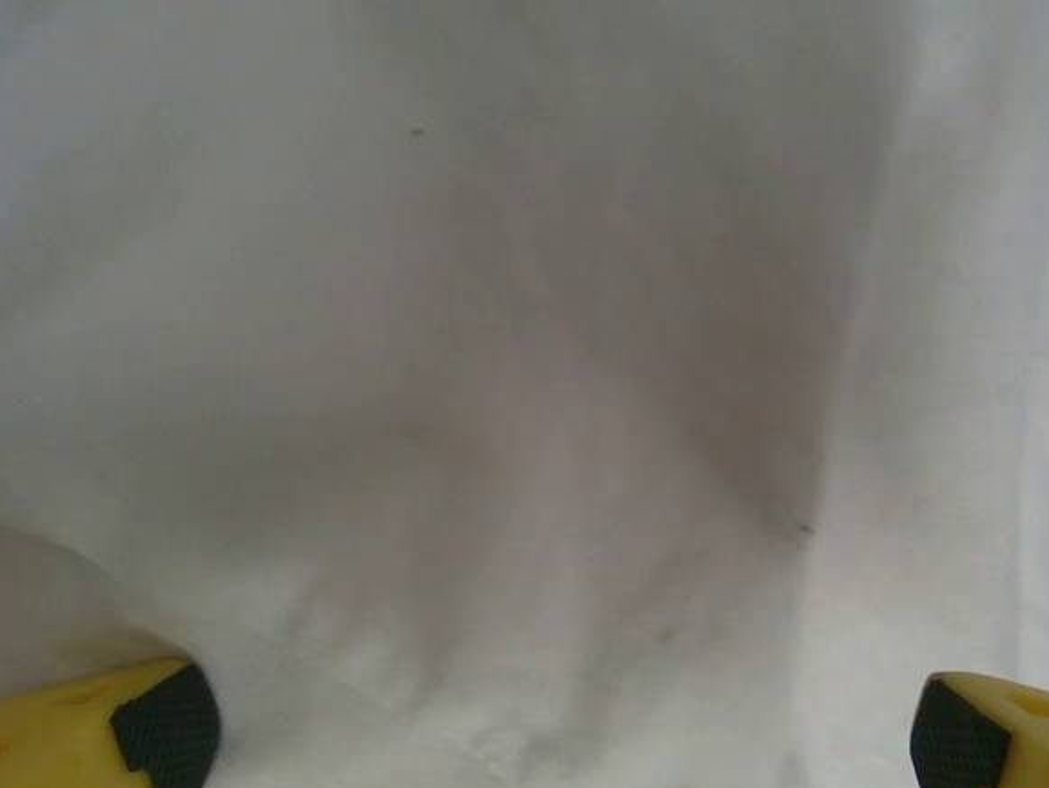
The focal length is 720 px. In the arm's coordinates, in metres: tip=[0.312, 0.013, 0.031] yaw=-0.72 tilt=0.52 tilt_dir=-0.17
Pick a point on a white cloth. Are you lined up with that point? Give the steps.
White cloth: at (570, 394)
Where the gripper would land: (503, 641)
Gap right in the image: about 0.011 m
Gap up in the image: about 0.038 m
Image right, in the arm's axes = (cos(yaw), sin(yaw)) = (cos(-0.72), sin(-0.72)) = (0.752, -0.659)
Image up, in the arm's axes = (-sin(yaw), cos(yaw)) = (0.659, 0.752)
Move = gap right * image right + gap up * image up = 0.011 * (0.752, -0.659) + 0.038 * (0.659, 0.752) = (0.033, 0.021) m
Target = tip + move = (0.312, 0.013) + (0.033, 0.021) = (0.345, 0.034) m
Length of the move = sqrt(0.033^2 + 0.021^2) = 0.039 m
Lined up (within 0.02 m)? 0.039 >= 0.02, so no
